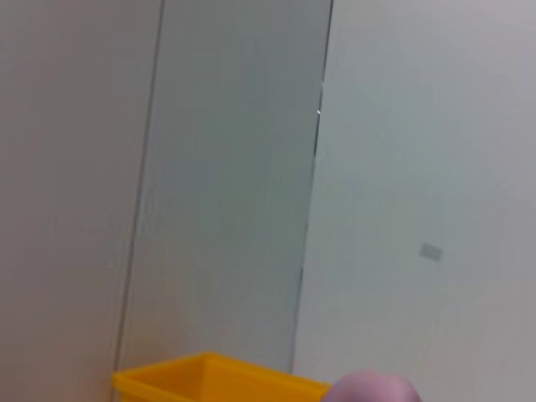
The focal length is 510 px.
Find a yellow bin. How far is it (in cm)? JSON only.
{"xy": [207, 377], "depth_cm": 55.5}
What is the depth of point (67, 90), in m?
0.413
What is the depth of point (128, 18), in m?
0.465
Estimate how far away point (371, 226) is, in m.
0.804
